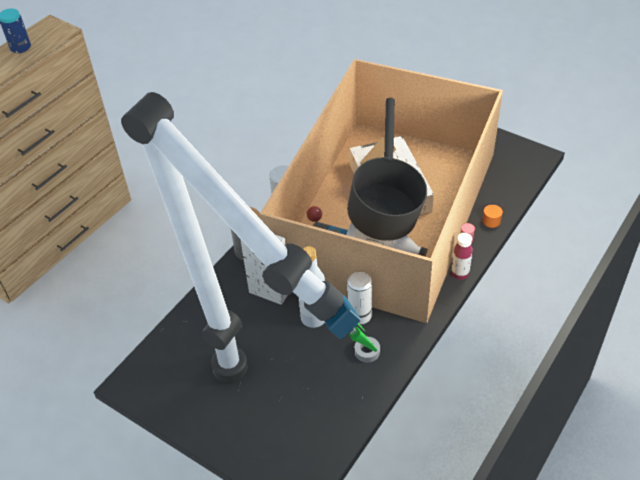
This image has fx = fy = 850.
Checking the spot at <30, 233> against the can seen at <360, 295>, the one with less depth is the can seen at <360, 295>.
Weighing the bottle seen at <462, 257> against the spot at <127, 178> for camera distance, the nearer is the bottle seen at <462, 257>.
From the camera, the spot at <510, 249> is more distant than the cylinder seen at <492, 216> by 1.18 meters.
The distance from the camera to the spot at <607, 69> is 4.01 meters.
